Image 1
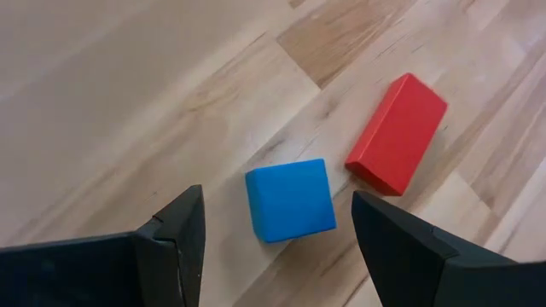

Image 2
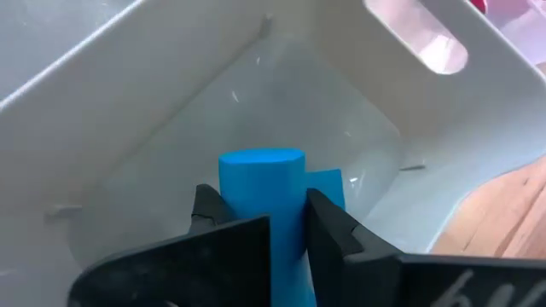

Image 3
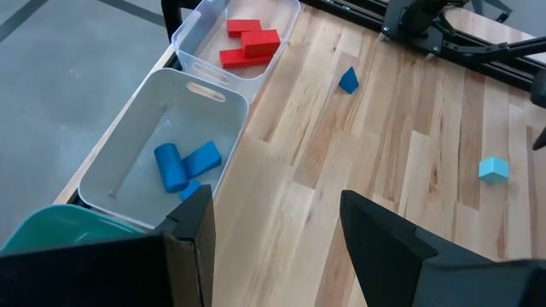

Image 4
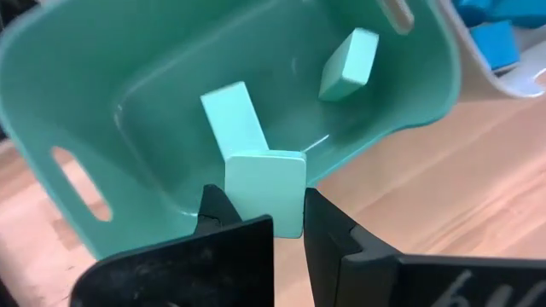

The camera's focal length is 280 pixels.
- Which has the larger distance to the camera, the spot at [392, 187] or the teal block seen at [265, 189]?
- the spot at [392, 187]
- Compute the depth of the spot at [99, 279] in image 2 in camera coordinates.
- about 3.8 cm
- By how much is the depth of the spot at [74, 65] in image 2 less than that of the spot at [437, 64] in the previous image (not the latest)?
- 49.0 cm
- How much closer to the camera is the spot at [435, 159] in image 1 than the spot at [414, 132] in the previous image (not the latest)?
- 32.8 cm
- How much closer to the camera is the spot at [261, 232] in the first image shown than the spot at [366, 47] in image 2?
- 3.5 cm
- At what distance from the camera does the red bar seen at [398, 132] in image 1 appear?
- about 13.9 cm
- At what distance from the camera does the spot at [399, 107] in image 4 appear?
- about 17.7 cm
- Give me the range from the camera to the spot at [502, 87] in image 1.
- about 17.9 cm
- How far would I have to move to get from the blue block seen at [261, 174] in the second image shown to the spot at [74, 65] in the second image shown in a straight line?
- about 6.2 cm
